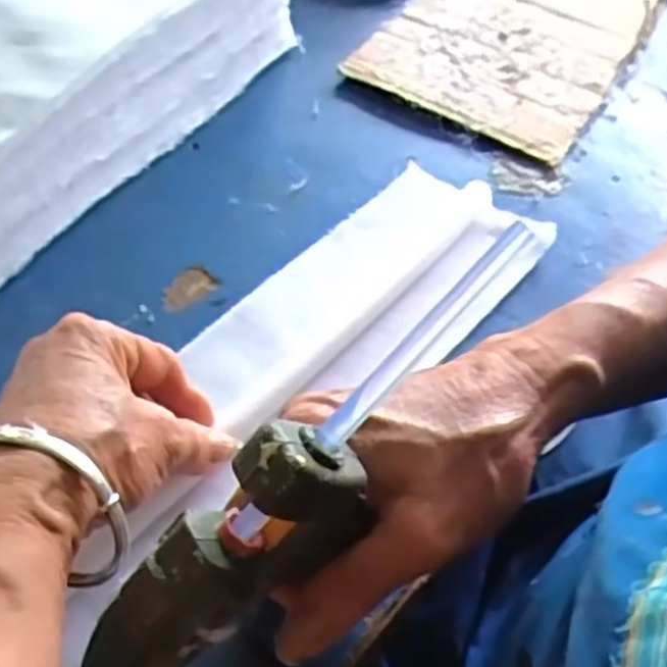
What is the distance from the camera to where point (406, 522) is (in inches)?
8.88

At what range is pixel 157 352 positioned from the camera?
29.9 cm

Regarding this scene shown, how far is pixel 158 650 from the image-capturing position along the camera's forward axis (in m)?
0.22

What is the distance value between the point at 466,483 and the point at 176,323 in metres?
0.20

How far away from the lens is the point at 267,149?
1.572 ft

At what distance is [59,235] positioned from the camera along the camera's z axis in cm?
40.7

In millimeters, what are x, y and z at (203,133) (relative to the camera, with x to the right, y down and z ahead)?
(-76, -112, 477)

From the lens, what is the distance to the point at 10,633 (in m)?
0.18

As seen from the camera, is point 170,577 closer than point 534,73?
Yes

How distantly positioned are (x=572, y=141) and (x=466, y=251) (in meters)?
0.12

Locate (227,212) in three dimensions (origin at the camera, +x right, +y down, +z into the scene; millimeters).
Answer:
(-58, -63, 440)

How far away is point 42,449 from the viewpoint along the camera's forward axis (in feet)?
0.72

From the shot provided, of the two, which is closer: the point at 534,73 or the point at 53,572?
the point at 53,572

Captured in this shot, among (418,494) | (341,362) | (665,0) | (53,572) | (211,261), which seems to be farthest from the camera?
(665,0)

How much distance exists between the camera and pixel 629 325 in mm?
270

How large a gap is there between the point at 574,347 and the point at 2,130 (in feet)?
0.88

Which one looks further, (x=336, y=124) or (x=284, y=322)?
(x=336, y=124)

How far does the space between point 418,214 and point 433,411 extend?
212mm

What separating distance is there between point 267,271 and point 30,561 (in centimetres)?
23.5

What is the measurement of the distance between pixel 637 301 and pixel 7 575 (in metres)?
0.22

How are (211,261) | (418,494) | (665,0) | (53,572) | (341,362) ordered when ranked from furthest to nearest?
(665,0) > (211,261) > (341,362) > (418,494) > (53,572)

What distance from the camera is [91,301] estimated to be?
1.243 feet

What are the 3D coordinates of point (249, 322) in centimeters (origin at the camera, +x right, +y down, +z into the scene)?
(-4.0, -0.4, 37.9)
